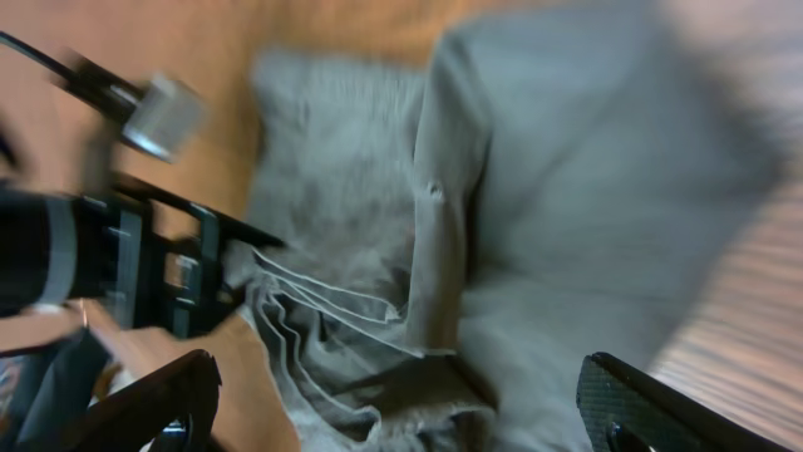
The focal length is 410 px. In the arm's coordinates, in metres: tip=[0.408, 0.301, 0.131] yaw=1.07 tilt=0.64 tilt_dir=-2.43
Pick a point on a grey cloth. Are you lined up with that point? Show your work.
Grey cloth: at (572, 162)
Where the gripper would land if lowered straight down: (554, 247)
Offset right in the image ≈ 0.004 m
Offset up in the image ≈ 0.042 m
Image right, in the arm's axes = (cos(yaw), sin(yaw)) = (cos(1.07), sin(1.07)) = (0.480, 0.877)
Image up, in the arm's axes = (-sin(yaw), cos(yaw)) = (-0.877, 0.480)
Move = offset right · image right + offset up · image up = 0.004 · (0.480, 0.877) + 0.042 · (-0.877, 0.480) = (-0.035, 0.024) m
New position = tip + move = (0.408, 0.301) + (-0.035, 0.024) = (0.373, 0.325) m
Length of the move = √((-0.035)² + 0.024²) = 0.042 m
Lined up (within 0.02 m)? 0.042 ≥ 0.02, so no
